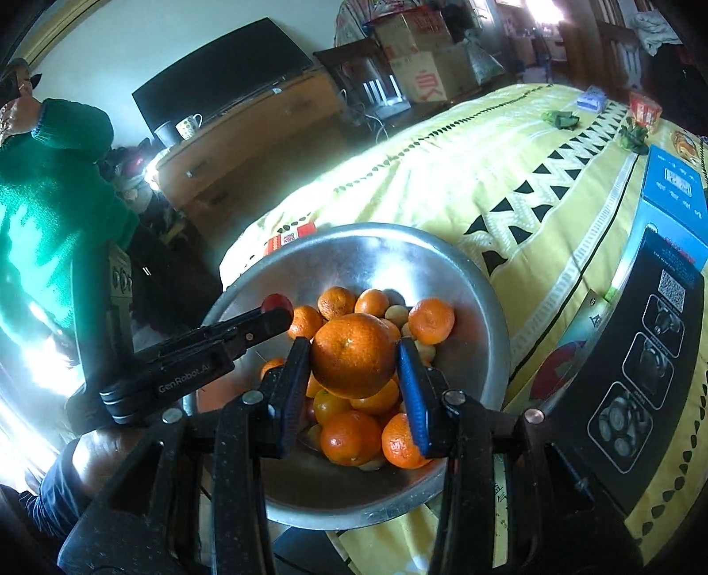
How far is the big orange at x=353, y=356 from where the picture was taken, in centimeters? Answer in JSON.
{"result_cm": 10.5}
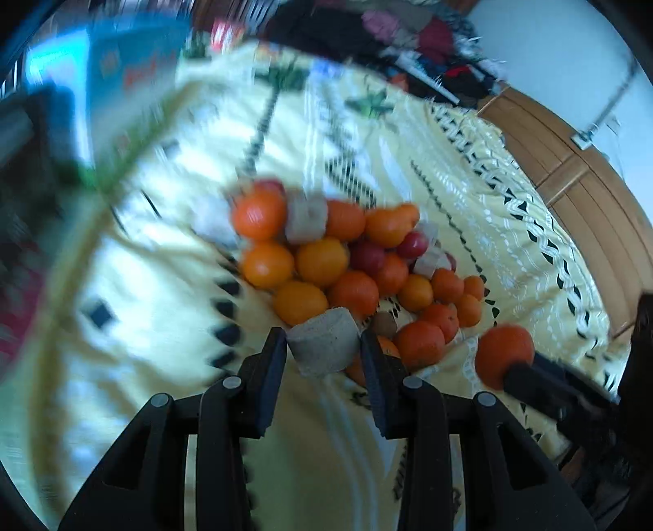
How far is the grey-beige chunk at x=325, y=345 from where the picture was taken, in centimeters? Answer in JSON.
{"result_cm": 10.8}
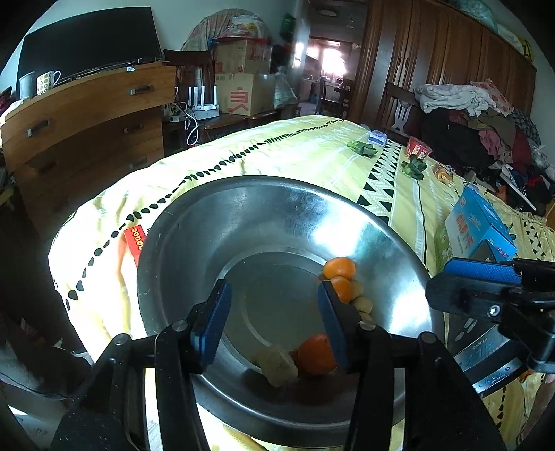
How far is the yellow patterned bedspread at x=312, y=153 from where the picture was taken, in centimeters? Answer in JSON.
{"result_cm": 58.5}
